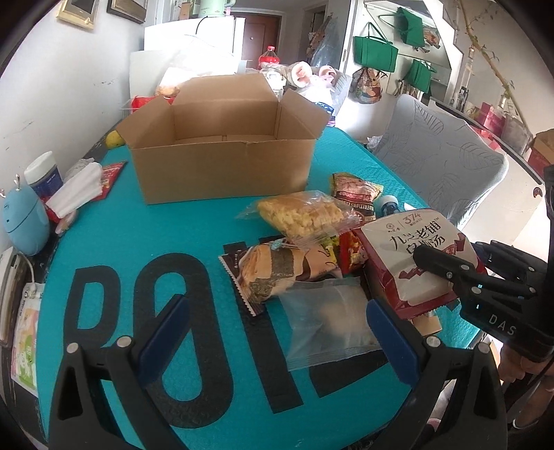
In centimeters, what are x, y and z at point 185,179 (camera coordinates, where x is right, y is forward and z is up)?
(-11.1, 23.9, 6.8)

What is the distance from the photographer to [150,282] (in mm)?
180

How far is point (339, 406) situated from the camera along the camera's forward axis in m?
0.120

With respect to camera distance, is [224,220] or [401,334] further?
[224,220]

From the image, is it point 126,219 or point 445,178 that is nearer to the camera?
point 126,219

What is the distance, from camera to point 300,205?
202 millimetres

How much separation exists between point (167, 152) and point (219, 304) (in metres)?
0.173

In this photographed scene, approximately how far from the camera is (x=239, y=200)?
277mm

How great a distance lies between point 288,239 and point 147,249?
0.511ft

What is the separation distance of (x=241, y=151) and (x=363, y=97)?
2.038 metres

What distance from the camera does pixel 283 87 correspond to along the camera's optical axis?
583 mm

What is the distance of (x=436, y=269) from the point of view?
0.120 metres

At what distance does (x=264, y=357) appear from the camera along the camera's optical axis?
148 mm

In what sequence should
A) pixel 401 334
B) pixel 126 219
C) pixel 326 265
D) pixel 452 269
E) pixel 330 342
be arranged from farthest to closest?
pixel 126 219
pixel 326 265
pixel 330 342
pixel 452 269
pixel 401 334

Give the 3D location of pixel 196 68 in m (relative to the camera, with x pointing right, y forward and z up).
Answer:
(-0.233, 0.448, 0.486)

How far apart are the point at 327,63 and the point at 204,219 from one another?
225.2cm

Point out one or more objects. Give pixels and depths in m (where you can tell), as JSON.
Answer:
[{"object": "translucent white packet", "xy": [329, 322], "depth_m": 0.146}, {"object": "teal mat", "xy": [139, 235], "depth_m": 0.217}, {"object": "grey chair", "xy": [436, 163], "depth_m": 0.444}, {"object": "yellow puffed-rice cake pack", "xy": [301, 215], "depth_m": 0.191}, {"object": "blue egg-shaped gadget", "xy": [24, 222]}, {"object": "seaweed roll pack", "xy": [274, 270], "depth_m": 0.182}]

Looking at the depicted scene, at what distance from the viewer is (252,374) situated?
137 millimetres
